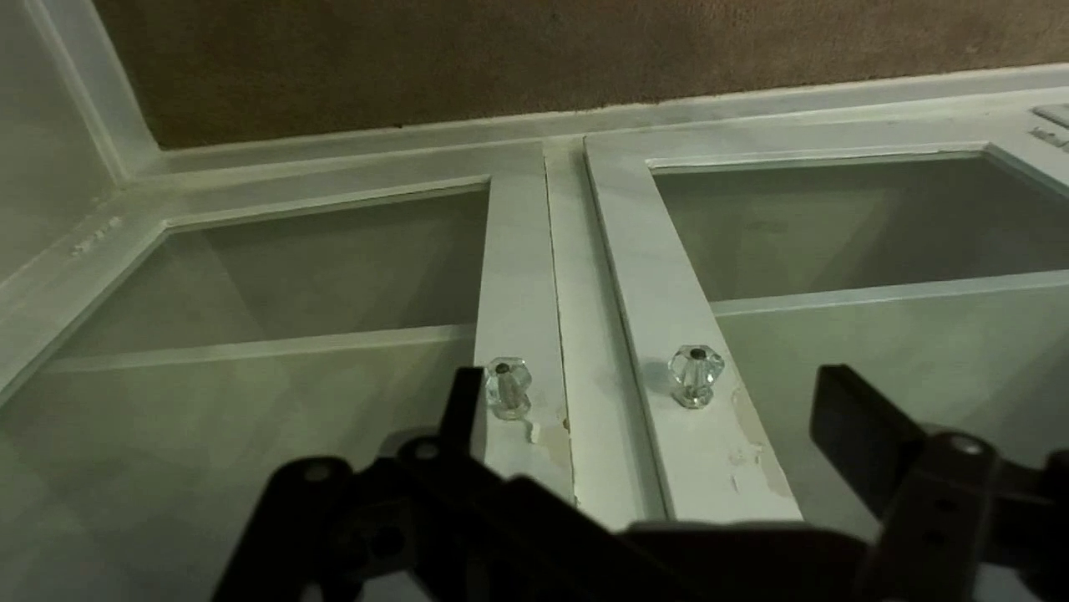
- width of the knob at (x=696, y=374): 27 millimetres
- lens-to-knob at (x=696, y=374) distance: 337 millimetres
